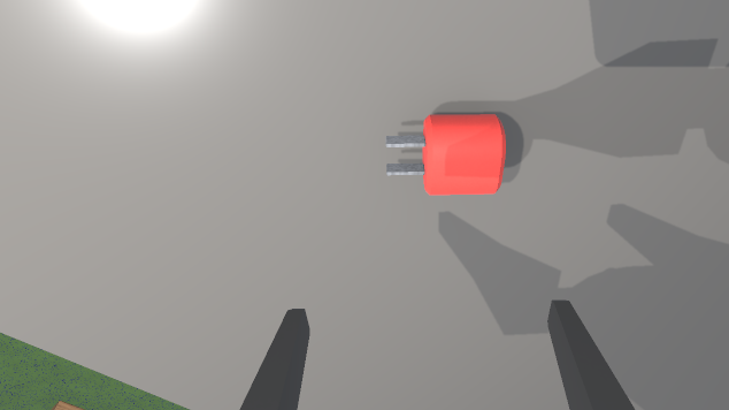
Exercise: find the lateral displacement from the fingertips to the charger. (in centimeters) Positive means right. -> +1.3
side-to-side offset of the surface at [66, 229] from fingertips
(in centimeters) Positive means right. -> -16.0
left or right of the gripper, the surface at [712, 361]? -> right
